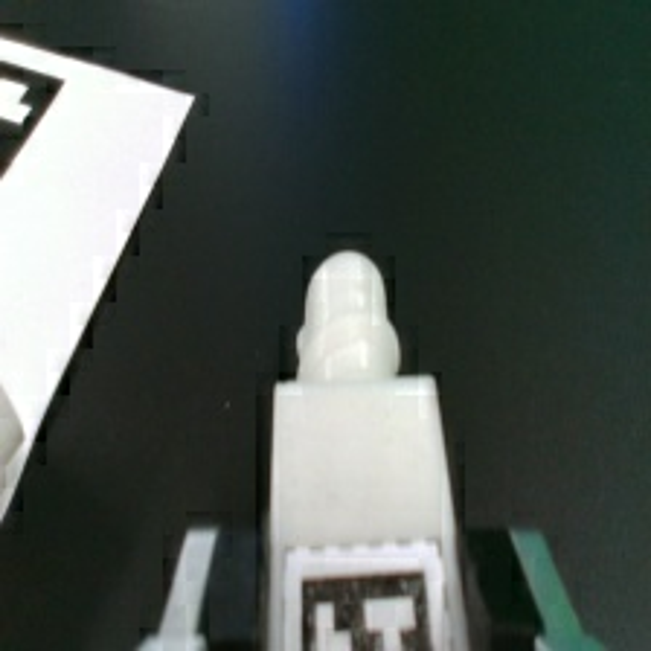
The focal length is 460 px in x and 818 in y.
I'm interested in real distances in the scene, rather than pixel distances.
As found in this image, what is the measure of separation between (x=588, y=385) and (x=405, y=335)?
0.161ft

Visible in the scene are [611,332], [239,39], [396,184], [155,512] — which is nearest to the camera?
[155,512]

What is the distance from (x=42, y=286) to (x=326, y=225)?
0.274ft

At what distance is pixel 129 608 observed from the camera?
0.098 metres

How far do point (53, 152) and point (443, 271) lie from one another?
13.1cm

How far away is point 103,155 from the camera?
6.15 inches

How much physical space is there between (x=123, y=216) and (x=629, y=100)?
187mm

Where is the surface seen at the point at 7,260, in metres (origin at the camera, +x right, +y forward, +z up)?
(-0.095, 0.135, 0.010)

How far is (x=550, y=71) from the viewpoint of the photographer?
0.186 metres

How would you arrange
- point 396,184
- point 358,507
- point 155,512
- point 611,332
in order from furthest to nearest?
point 396,184 > point 611,332 > point 155,512 > point 358,507

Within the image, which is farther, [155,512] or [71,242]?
[71,242]

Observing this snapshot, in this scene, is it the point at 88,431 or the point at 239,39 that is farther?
the point at 239,39

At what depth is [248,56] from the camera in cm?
18.4

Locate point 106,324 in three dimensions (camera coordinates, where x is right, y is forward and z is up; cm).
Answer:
(-6.2, 12.8, -0.1)

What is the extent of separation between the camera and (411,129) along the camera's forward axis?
16.7 centimetres

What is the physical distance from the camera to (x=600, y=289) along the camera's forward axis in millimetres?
138

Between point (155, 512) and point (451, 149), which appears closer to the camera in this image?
point (155, 512)

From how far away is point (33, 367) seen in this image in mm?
121

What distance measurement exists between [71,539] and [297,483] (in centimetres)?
6.0

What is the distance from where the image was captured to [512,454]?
0.376 feet

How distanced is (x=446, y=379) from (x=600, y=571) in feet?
0.139

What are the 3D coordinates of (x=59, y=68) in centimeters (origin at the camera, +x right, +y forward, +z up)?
(-10.4, 17.7, 5.4)

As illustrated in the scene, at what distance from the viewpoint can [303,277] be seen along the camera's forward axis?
5.38 inches
